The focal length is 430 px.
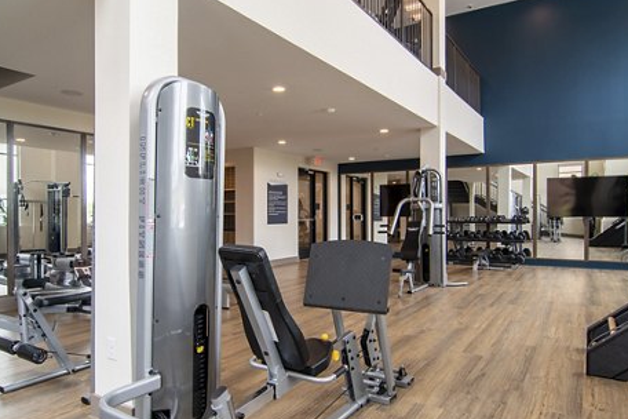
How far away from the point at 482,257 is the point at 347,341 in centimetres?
737

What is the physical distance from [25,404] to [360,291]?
2.13 m

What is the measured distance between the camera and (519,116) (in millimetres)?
9722

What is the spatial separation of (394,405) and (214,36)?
2886 millimetres

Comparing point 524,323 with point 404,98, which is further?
point 404,98

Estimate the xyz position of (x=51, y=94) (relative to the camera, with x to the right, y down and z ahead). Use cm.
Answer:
(-300, -131, 493)

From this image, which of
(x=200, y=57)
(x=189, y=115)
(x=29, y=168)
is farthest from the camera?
(x=29, y=168)

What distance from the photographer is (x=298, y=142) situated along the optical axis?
8601 millimetres

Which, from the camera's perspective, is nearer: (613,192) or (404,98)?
(404,98)

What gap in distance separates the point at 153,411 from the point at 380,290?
1255mm

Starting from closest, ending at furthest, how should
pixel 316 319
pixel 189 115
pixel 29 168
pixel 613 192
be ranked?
1. pixel 189 115
2. pixel 316 319
3. pixel 29 168
4. pixel 613 192

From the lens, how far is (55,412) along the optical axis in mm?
2466

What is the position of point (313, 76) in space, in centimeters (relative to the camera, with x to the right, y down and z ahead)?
(-1, -133, 434)

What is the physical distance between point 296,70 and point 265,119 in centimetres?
234

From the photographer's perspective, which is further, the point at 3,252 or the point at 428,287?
the point at 428,287

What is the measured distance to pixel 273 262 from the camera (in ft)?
30.7

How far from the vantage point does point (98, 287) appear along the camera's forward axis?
90.1 inches

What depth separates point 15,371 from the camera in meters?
3.11

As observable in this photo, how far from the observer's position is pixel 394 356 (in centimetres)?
344

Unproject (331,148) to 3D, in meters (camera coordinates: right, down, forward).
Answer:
(0.37, -1.32, 9.31)

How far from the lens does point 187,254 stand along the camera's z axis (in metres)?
2.09

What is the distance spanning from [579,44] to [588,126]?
1.77 m

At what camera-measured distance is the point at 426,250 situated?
6615mm
